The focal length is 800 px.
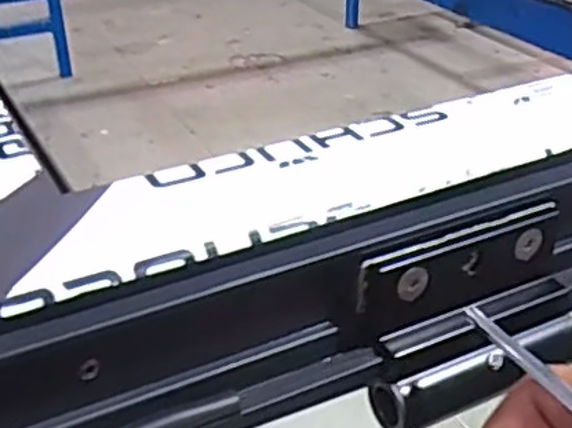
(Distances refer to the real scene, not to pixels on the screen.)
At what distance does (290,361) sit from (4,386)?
0.082 metres

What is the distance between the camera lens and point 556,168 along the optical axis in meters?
0.266

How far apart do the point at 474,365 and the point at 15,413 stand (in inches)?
5.46

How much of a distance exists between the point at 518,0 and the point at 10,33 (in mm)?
2112

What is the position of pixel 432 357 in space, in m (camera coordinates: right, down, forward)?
(0.046, 0.045, 0.248)

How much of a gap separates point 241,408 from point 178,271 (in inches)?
1.76

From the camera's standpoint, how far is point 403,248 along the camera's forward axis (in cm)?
24.6

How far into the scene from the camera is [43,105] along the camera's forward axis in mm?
2580

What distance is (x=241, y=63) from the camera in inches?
108.26

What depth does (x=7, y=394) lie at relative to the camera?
0.655 ft

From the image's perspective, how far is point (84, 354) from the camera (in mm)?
208

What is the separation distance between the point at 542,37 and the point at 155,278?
523mm

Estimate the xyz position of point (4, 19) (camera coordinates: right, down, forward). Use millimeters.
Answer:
(-849, -585, 2447)

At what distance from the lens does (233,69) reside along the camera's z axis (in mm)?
2695

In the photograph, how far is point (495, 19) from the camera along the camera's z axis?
2.294ft

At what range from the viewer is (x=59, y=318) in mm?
202

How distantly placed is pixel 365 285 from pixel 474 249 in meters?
0.039

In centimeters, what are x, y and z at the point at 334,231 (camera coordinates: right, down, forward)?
(1.4, 0.5, 23.5)
